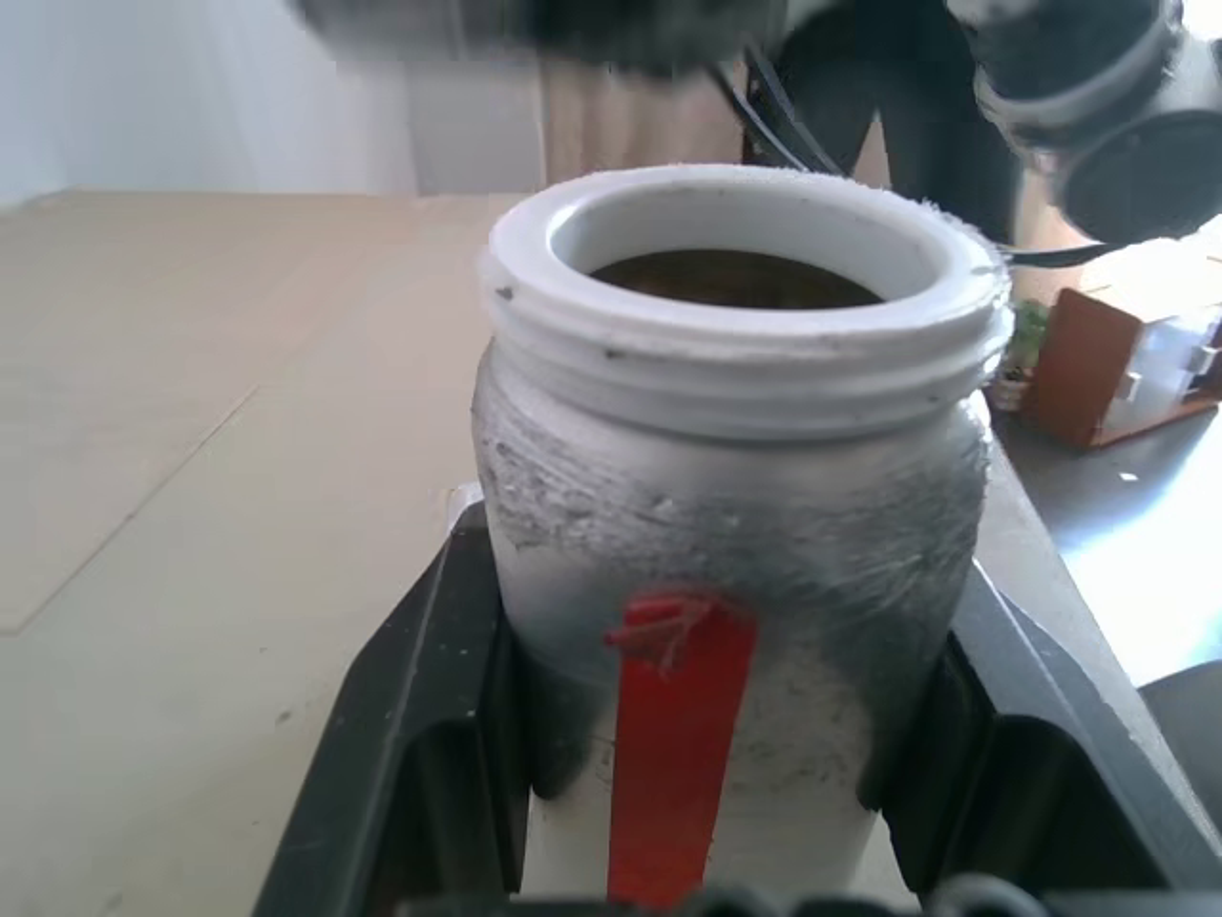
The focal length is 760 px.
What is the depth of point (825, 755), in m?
0.063
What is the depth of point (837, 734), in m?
0.062
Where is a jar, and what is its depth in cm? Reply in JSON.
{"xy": [736, 491], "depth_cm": 5.3}
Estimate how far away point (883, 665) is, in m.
0.060
